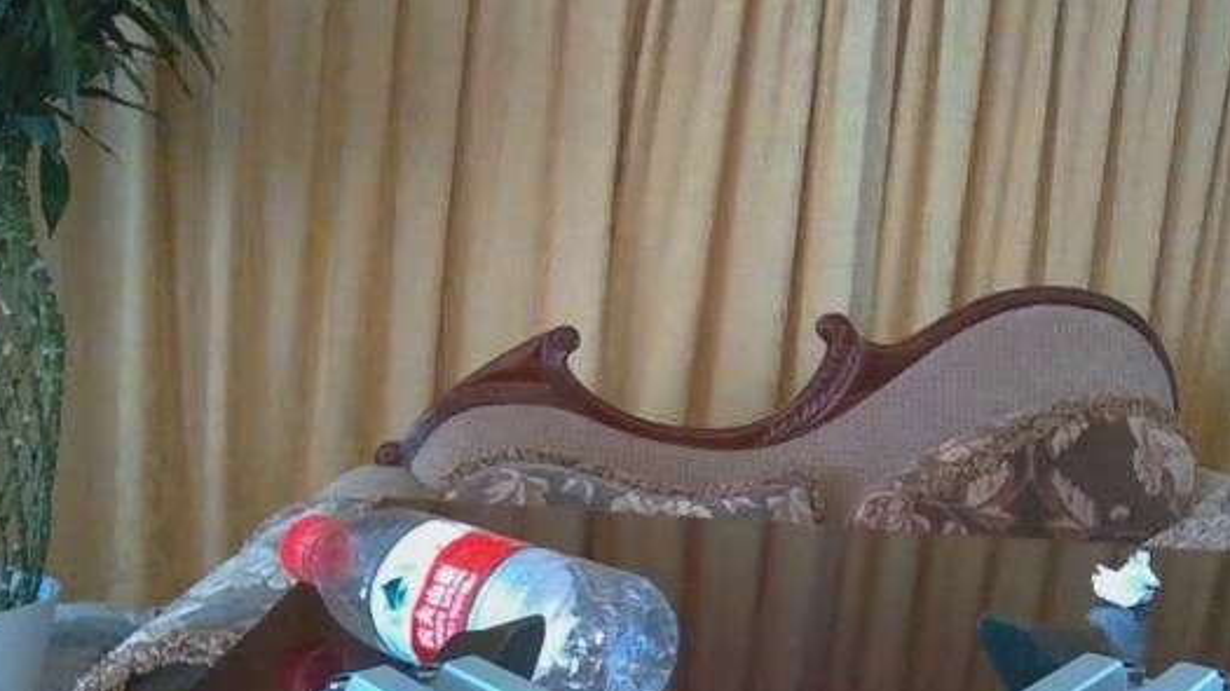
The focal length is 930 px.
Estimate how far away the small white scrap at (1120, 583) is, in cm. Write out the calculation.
Actual size ≈ 3.8 cm
Opposite edges: (1095, 594), (1152, 572)
Size in pixels = √((1152 - 1095)² + (594 - 572)²) = 61 px
Depth = focal length × actual size / size in pixels = 930 × 3.8 / 61 = 57.9 cm
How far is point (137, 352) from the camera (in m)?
2.194
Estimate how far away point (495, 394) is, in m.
1.827
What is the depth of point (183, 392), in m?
2.249
